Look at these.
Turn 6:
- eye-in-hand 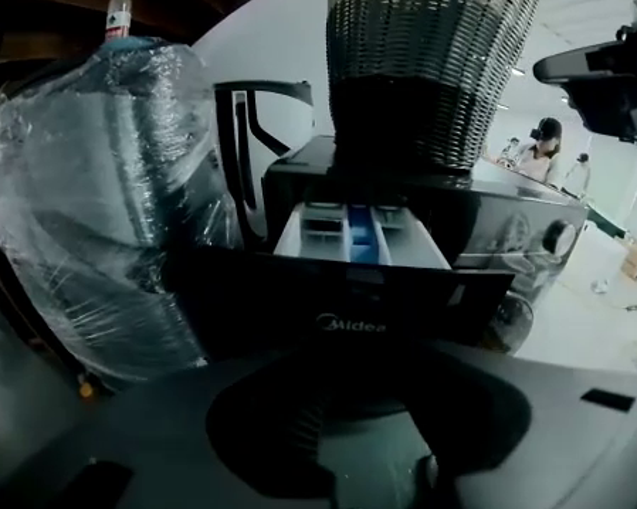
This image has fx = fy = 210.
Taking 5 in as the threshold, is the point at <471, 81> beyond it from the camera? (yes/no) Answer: Yes.
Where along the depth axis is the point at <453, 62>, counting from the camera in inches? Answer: Approximately 7.8 in.
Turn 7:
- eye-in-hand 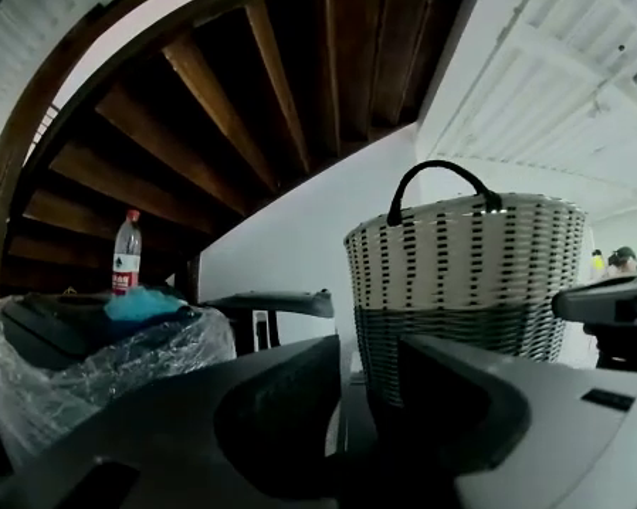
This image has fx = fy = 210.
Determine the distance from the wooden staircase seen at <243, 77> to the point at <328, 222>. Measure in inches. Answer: Approximately 41.3 in.
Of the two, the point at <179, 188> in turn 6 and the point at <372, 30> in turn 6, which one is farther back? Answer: The point at <179, 188> in turn 6.
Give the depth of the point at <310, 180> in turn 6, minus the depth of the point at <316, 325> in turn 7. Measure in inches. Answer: -31.9 in.
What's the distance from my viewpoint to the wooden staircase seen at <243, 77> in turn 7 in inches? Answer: Approximately 28.1 in.
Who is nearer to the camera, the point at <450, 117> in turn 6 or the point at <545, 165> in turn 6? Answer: The point at <450, 117> in turn 6.
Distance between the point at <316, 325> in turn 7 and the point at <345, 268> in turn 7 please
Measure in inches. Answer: Approximately 21.9 in.
